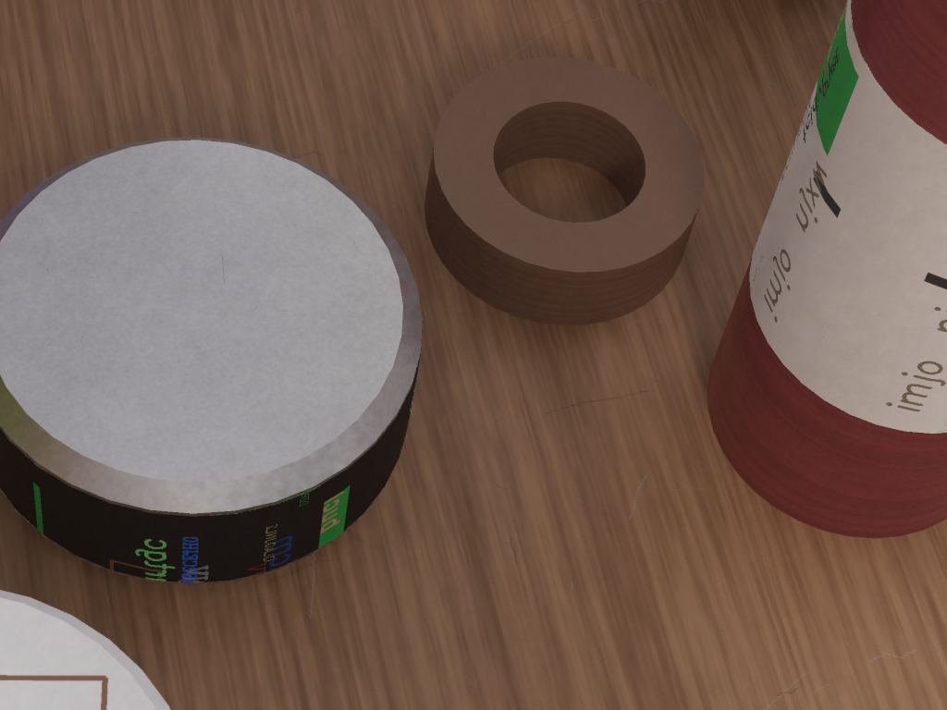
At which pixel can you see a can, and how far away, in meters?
[200, 359], 0.404 meters

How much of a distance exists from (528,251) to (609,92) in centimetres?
4.7

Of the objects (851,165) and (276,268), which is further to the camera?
(276,268)

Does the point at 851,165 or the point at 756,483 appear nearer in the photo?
the point at 851,165

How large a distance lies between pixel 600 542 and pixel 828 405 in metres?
0.054

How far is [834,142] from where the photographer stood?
0.371 metres

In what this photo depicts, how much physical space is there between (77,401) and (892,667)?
0.162 m

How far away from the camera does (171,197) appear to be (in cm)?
42.3

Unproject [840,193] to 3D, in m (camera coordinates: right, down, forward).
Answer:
(0.062, -0.027, 0.374)

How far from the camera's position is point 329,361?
0.407m

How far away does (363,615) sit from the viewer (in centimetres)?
41.8

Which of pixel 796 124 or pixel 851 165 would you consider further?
pixel 796 124

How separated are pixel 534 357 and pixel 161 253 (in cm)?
8.4

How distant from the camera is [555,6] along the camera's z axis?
51.0 centimetres

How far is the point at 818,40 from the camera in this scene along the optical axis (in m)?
0.514

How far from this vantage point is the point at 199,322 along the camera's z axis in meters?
0.408

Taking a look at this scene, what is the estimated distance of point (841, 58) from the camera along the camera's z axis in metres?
0.364

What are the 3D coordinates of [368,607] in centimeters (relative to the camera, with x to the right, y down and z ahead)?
(-2.0, 4.8, 41.9)
